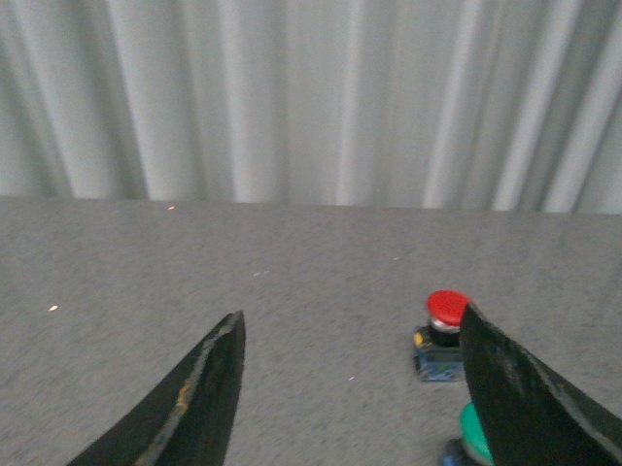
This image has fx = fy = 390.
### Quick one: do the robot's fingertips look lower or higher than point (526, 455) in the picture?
higher

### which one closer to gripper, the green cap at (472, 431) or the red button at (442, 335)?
green cap

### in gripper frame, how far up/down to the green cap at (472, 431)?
down: 4.8 inches

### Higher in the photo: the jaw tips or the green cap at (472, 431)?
the jaw tips

